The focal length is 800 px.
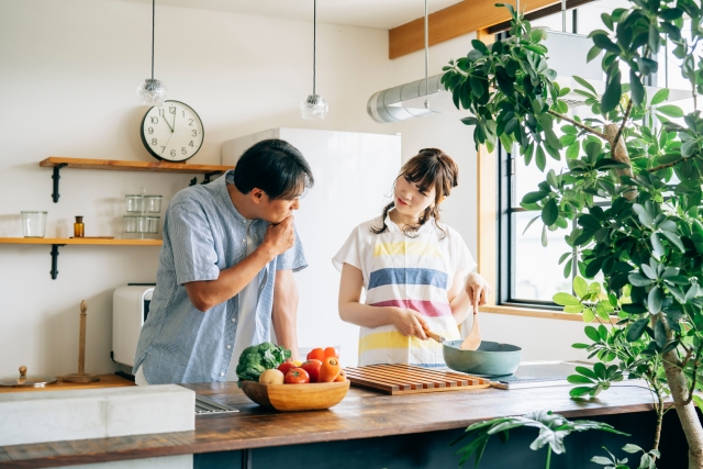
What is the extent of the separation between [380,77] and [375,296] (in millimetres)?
2976

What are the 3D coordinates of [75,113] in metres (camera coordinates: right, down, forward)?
(-1.54, -0.67, 4.43)

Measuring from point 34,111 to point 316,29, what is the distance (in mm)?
1786

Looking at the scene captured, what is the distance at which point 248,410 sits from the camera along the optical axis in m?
1.78

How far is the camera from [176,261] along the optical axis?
7.00 feet

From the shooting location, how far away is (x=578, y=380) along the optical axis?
6.40 ft

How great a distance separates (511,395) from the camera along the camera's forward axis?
2025 mm

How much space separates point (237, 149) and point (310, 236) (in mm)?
680

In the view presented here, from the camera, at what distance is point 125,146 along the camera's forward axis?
4.54 m

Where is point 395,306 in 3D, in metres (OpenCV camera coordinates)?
(0.14, 0.23, 2.54)

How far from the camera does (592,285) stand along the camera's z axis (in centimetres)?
202

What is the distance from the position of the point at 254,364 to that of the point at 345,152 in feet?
8.95

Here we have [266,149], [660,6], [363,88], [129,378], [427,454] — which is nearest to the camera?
[660,6]

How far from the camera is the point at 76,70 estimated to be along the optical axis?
174 inches

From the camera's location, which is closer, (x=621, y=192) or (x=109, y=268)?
(x=621, y=192)

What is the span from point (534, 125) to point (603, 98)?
10.4 inches

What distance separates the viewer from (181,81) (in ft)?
15.4

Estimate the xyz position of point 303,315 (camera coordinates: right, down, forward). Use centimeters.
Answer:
(-26, 44, 430)

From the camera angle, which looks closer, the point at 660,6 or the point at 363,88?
the point at 660,6

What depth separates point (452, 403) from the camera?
6.21ft

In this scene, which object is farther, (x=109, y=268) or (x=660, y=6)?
(x=109, y=268)

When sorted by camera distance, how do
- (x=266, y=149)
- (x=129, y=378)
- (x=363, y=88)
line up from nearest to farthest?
(x=266, y=149), (x=129, y=378), (x=363, y=88)

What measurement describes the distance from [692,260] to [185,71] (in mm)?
3727
